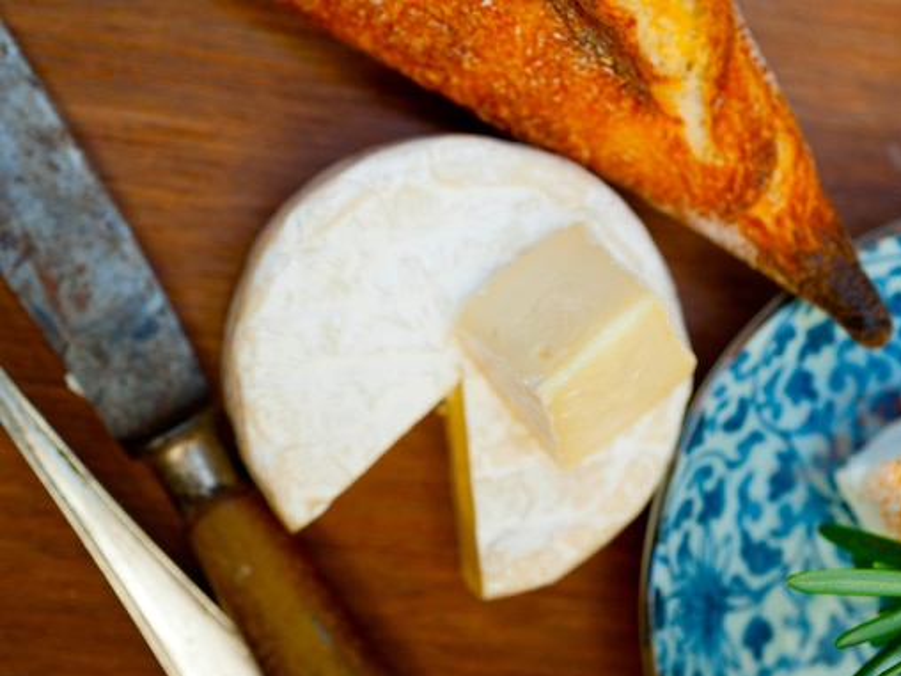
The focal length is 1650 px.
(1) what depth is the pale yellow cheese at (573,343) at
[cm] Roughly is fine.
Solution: 36 cm or so.
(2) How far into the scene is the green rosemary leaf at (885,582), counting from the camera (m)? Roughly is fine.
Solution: The green rosemary leaf at (885,582) sits about 0.35 m away.
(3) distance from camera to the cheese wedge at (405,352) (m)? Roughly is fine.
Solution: Somewhere near 0.37 m.
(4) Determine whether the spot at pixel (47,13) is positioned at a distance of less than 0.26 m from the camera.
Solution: no
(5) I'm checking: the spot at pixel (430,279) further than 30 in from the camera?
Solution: no
